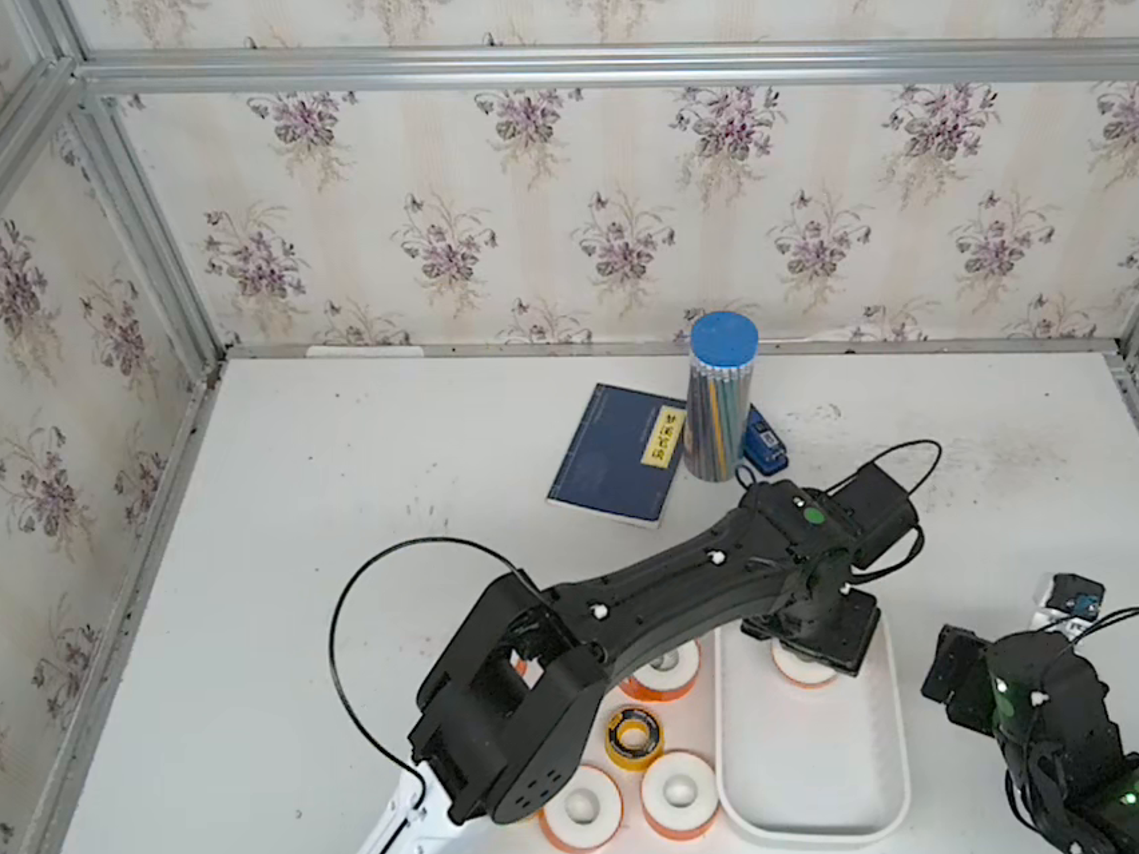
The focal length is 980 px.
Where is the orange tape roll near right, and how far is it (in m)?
(678, 786), 0.875 m
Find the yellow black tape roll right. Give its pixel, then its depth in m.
(634, 739), 0.899 m
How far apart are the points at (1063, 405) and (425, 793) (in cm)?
92.4
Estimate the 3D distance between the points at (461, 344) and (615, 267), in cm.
22.9
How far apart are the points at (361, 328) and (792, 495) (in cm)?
74.0
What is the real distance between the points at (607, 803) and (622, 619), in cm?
34.1
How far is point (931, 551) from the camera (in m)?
1.079
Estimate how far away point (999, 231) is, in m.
1.163
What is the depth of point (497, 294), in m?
1.211
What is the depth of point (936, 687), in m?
0.798
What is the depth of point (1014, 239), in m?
1.173
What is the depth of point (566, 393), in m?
1.203
